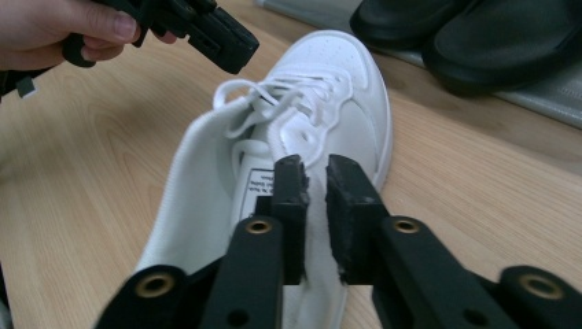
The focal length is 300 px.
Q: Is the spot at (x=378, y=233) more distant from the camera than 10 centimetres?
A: no
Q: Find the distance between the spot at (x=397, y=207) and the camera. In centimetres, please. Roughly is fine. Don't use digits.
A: twenty centimetres
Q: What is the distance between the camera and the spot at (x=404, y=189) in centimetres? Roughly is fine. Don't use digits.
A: twenty-one centimetres
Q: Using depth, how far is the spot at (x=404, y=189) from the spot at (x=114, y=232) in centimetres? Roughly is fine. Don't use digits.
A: twenty-three centimetres
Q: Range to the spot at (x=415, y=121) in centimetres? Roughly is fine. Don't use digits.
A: twenty-four centimetres
